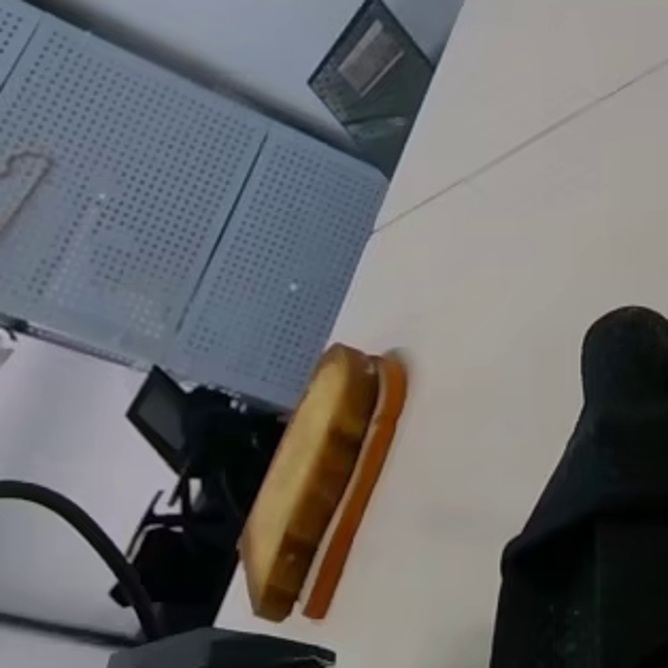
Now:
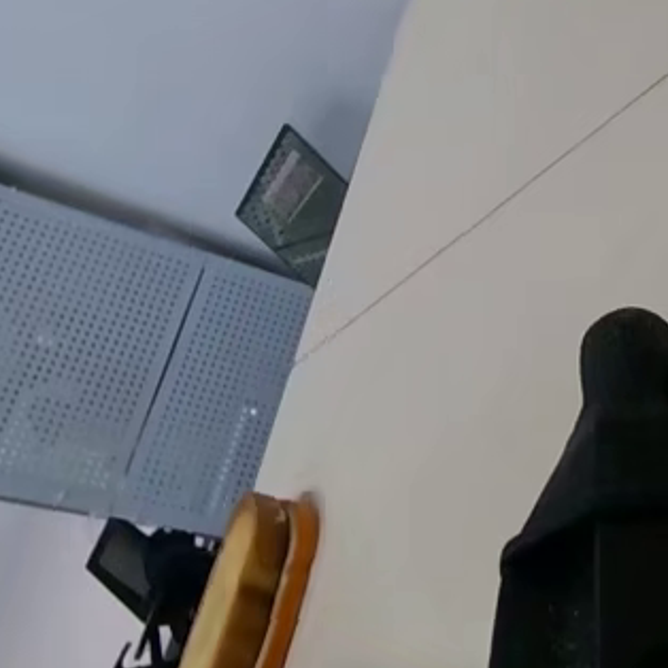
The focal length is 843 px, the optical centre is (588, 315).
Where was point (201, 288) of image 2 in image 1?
[262, 155]
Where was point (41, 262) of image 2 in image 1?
[111, 110]
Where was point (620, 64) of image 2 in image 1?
out of view
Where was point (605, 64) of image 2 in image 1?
out of view
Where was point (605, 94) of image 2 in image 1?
out of view
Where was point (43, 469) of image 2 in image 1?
[100, 313]
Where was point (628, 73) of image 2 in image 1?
out of view
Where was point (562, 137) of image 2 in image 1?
out of view
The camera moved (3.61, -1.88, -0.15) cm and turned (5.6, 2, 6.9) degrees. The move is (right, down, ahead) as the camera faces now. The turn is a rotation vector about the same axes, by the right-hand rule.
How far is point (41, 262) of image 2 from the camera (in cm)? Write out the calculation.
In image 1: (111, 110)
Lens distortion: too large to triangulate
Depth ≈ 134.0 cm
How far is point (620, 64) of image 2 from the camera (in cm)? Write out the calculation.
In image 1: out of view, so can't triangulate
Depth ≈ 30.4 cm
